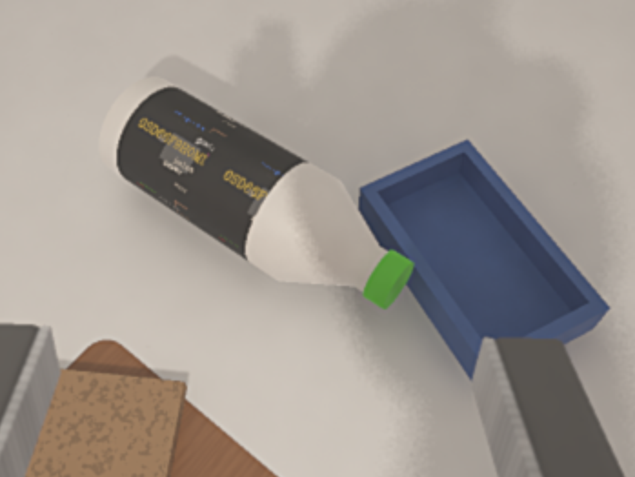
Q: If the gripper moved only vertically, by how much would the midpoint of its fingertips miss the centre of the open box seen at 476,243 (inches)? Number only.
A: 7
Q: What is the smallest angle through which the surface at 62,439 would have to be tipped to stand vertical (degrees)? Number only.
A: 90
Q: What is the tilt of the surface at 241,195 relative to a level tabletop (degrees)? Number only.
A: 31
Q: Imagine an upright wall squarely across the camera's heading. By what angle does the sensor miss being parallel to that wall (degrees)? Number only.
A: 60
